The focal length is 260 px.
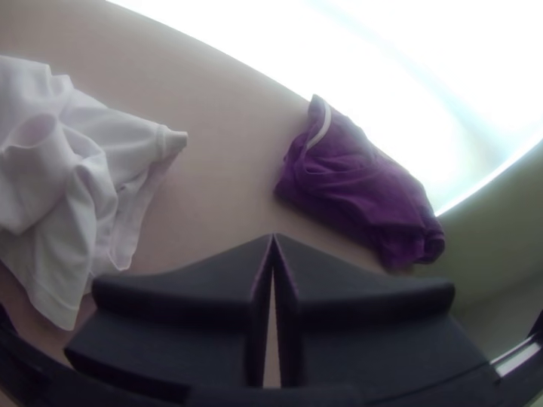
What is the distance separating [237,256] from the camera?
75mm

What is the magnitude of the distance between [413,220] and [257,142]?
25.1 centimetres

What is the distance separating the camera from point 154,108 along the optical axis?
0.296m

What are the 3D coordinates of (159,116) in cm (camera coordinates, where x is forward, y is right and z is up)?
(29.3, -14.3, 10.7)

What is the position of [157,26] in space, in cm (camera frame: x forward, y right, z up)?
(38.1, -22.6, 33.6)

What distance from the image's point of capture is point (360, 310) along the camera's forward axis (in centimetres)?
3.7

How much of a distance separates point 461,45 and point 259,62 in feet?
1.537

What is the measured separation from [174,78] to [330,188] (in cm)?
27.6

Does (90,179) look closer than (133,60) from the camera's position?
Yes

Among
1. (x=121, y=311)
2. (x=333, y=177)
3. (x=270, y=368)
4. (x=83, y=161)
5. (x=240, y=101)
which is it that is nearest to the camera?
(x=121, y=311)

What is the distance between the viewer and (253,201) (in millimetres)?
299

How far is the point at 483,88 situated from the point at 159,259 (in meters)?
0.704

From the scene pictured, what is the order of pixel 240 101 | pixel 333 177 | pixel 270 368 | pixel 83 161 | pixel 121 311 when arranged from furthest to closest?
pixel 240 101, pixel 333 177, pixel 270 368, pixel 83 161, pixel 121 311

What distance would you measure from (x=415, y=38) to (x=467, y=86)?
17.3cm

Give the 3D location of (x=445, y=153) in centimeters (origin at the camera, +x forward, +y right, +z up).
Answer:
(57.2, 46.6, 12.1)

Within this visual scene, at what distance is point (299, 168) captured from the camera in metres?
0.309

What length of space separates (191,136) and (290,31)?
378 mm

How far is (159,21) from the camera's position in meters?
0.394

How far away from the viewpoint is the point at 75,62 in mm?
262

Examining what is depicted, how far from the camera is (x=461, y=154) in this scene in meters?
0.554

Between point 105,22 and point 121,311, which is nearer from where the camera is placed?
point 121,311

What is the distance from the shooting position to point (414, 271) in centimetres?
35.4
